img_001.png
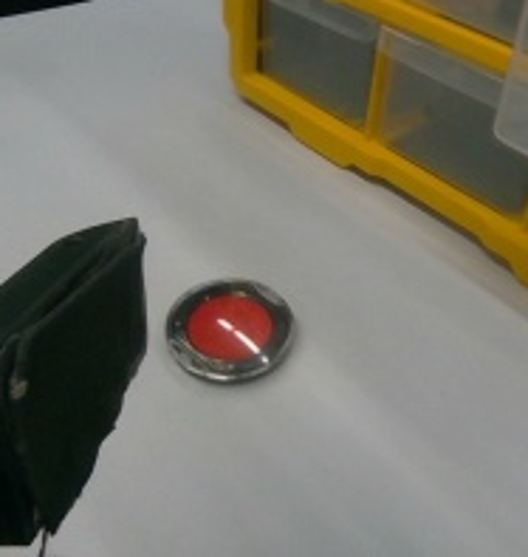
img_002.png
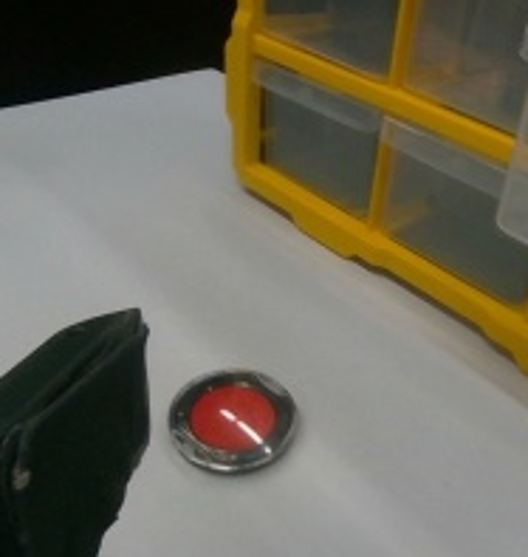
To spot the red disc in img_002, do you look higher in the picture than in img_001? No
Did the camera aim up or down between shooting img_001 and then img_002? Up
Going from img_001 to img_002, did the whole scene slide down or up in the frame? Down
